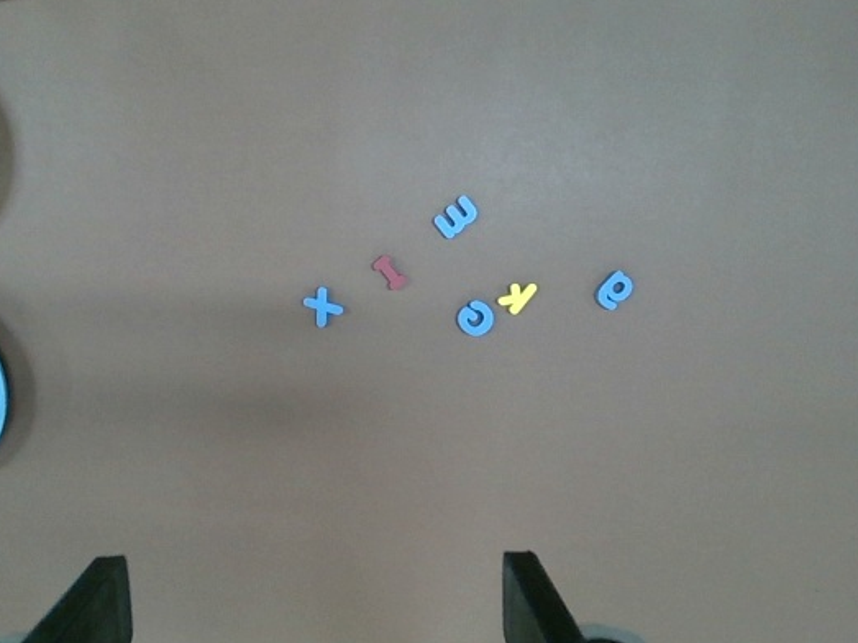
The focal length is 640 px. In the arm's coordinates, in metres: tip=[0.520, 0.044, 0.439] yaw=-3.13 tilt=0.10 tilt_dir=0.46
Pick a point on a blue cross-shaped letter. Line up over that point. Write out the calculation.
Blue cross-shaped letter: at (325, 309)
Where the gripper would land: (386, 319)
Error right in the picture ≈ -0.057 m
Error up in the picture ≈ 0.012 m
Picture right, in the arm's axes = (cos(yaw), sin(yaw)) = (cos(-3.13), sin(-3.13)) = (-1.000, -0.012)
Picture up, in the arm's axes = (-sin(yaw), cos(yaw)) = (0.012, -1.000)
Move = error right × picture right + error up × picture up = -0.057 × (-1.000, -0.012) + 0.012 × (0.012, -1.000) = (0.057, -0.011) m
New position = tip + move = (0.520, 0.044) + (0.057, -0.011) = (0.577, 0.033) m
Distance to move = √(0.057² + (-0.011)²) = 0.058 m
Lined up to begin with (within 0.02 m)? 0.058 ≥ 0.02, so no
